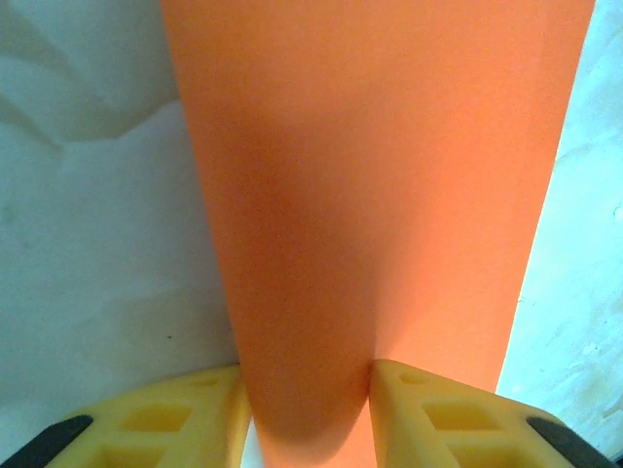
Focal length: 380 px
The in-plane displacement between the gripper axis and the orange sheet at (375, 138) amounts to 1 centimeter to the right and 6 centimeters up.
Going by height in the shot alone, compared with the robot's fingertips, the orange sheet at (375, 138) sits higher.
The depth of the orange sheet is 7 centimeters.
